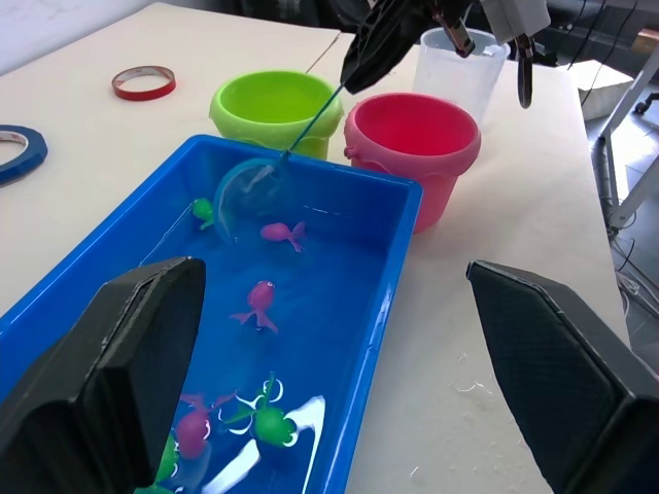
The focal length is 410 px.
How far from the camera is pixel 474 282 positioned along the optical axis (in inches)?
3.86

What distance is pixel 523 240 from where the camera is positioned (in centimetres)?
37.8

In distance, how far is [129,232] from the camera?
278 mm

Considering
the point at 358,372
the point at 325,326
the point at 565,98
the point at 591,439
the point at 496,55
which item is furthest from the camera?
the point at 565,98

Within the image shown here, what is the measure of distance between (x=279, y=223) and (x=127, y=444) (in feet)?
0.912

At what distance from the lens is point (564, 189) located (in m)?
0.440

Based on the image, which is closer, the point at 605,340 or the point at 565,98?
the point at 605,340

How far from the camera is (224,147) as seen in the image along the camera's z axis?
319 millimetres

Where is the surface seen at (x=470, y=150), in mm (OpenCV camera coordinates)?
(112, -76, 312)

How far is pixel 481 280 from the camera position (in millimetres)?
94

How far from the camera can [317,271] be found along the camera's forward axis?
31.4cm

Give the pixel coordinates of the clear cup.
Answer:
(463, 71)

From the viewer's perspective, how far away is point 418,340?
286mm

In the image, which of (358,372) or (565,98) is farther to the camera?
(565,98)

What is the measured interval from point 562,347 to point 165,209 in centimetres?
29.8

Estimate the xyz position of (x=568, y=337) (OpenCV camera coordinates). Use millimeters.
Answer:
(39, 14, 64)

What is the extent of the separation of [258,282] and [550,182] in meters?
0.351

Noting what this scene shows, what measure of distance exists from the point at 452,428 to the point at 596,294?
18.7 cm
